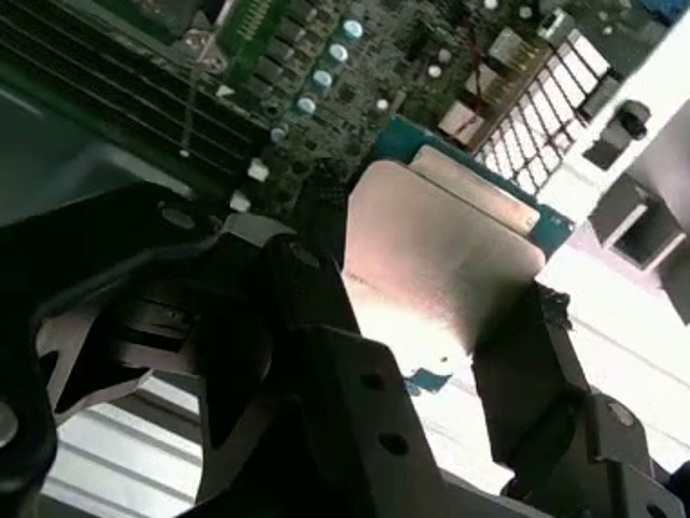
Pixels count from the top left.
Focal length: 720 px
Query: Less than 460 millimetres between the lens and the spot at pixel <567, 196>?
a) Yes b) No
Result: a)
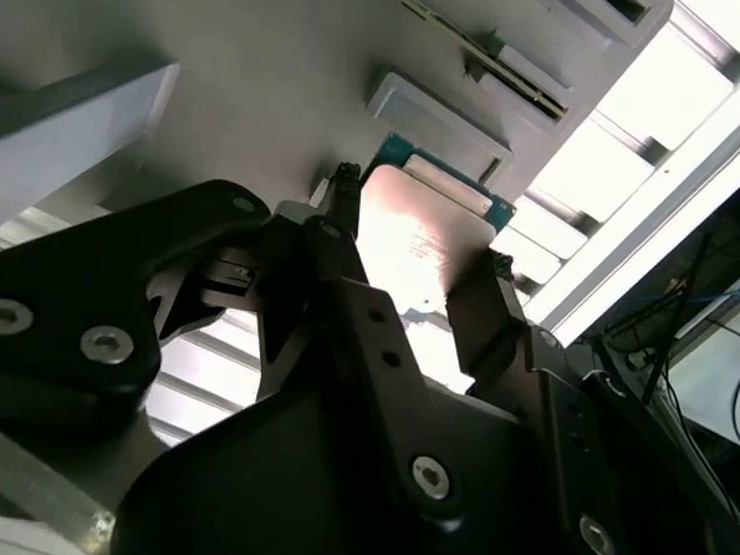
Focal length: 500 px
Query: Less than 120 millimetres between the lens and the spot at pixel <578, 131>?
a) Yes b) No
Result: b)
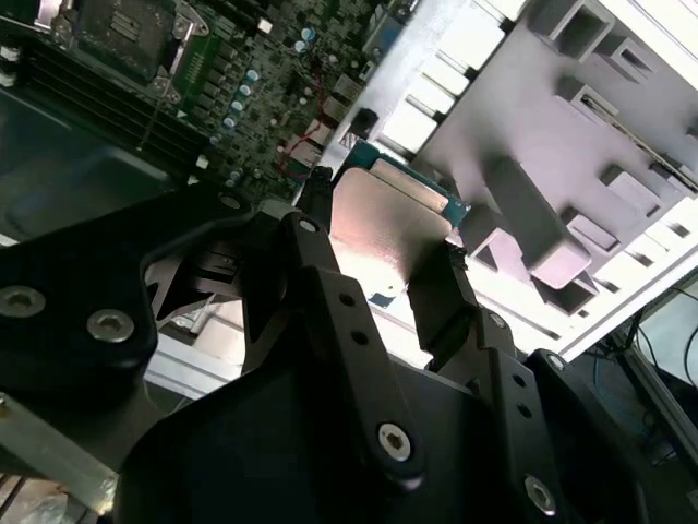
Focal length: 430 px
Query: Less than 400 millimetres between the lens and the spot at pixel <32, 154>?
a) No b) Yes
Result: b)
